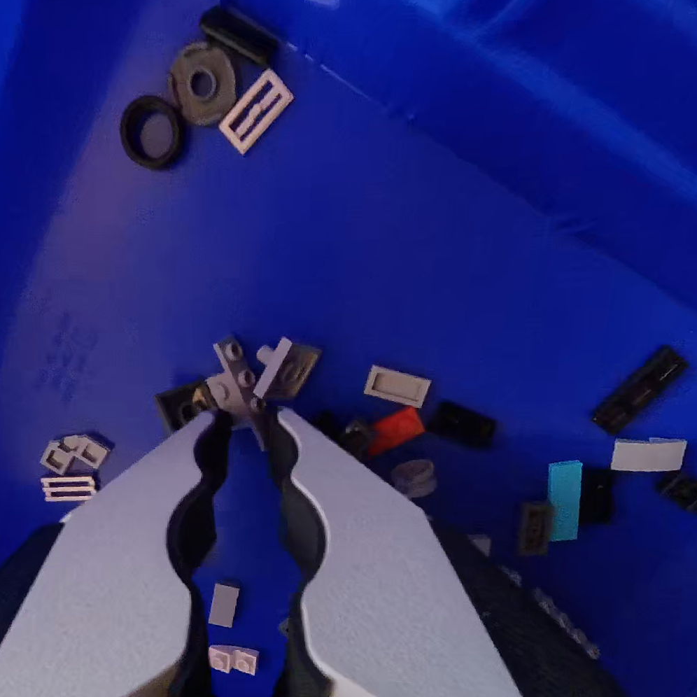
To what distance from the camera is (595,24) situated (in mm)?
85

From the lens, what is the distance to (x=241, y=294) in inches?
5.92

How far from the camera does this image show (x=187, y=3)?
138mm

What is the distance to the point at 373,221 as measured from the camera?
0.495ft

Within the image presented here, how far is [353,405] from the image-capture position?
159mm

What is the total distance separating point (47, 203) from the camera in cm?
14.1

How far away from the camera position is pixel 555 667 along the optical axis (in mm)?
70
